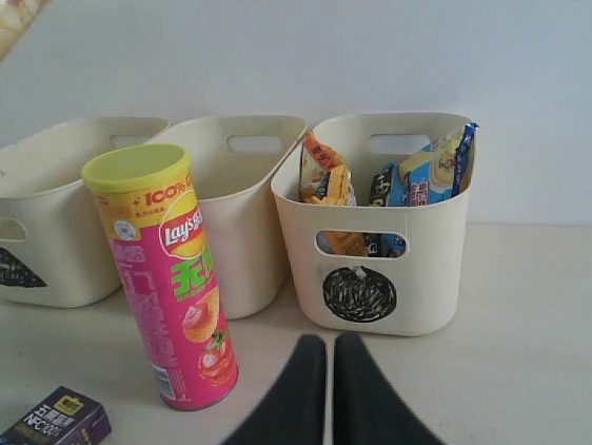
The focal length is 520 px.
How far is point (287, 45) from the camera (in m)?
0.608
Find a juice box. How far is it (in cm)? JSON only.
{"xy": [47, 438], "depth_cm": 38.5}
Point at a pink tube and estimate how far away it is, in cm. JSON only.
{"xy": [174, 285], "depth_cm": 37.5}
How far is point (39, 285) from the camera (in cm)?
55.8
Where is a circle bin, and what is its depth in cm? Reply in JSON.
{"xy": [421, 274], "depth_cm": 44.0}
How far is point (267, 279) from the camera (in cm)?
52.7
